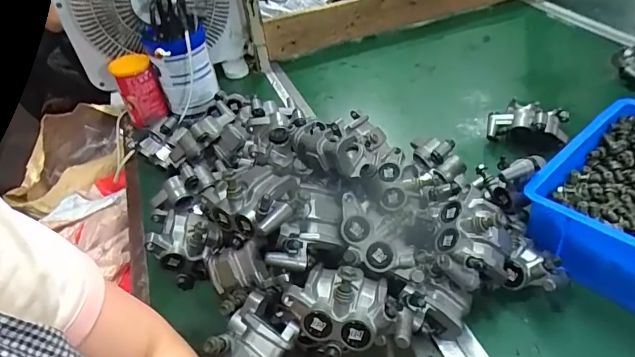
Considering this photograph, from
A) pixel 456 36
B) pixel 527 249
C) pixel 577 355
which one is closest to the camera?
pixel 577 355

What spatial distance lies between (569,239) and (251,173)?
334 mm

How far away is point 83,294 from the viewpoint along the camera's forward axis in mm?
273

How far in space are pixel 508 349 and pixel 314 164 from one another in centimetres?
26.9

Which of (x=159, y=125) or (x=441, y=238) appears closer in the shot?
(x=441, y=238)

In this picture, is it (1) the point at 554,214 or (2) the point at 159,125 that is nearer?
(1) the point at 554,214

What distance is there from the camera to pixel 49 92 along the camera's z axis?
1547 mm

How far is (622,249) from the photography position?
415mm

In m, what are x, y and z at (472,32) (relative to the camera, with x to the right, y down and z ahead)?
(0.350, -0.331, 0.993)

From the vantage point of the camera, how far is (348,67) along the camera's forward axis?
0.91m

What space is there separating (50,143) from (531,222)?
1034 millimetres

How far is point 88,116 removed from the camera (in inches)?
41.47

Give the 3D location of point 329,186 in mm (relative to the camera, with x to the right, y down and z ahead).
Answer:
(13, 9, 479)

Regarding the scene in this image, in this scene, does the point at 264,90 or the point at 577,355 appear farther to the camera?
the point at 264,90

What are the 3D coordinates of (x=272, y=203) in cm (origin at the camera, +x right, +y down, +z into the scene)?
(-4.2, 2.3, 40.4)

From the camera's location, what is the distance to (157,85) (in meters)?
0.76

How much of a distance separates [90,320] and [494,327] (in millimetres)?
372

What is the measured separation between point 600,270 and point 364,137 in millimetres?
308

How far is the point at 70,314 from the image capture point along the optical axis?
0.870 ft

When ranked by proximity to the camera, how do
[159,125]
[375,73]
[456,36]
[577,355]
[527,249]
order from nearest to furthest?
[577,355], [527,249], [159,125], [375,73], [456,36]

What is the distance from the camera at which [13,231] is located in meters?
0.25

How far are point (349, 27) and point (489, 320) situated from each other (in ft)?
2.36

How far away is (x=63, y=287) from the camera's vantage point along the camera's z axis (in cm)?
26.2
